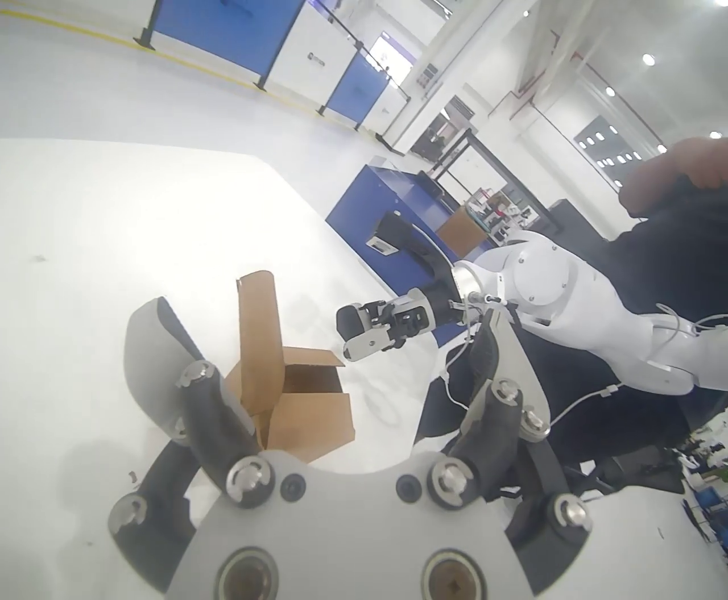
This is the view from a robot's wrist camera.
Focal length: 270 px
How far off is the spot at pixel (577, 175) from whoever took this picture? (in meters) 5.760 m
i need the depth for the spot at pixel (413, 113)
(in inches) 207.1 in
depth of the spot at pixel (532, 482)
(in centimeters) 7.2 cm
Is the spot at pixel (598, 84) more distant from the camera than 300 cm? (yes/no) Yes
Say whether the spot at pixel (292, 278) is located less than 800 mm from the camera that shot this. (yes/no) Yes
